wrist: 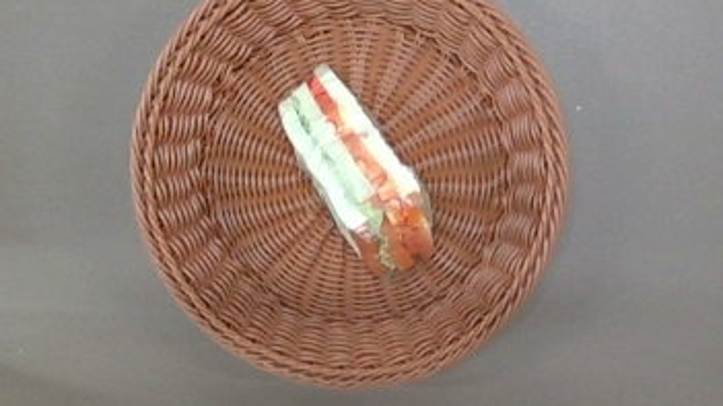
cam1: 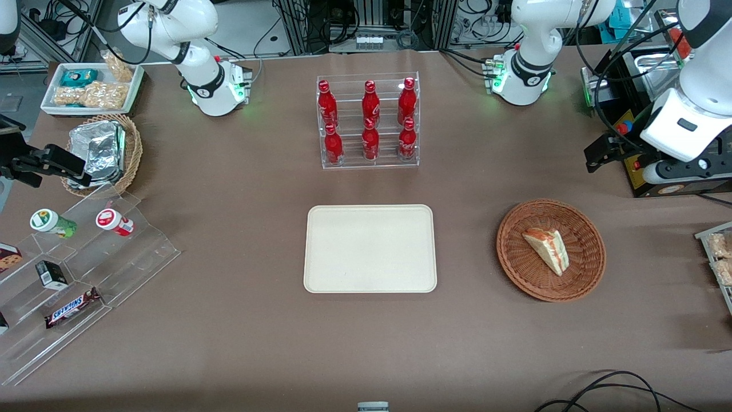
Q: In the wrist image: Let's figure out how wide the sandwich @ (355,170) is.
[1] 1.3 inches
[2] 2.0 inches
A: 2
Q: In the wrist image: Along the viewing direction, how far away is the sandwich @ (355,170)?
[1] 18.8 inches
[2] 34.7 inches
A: 1
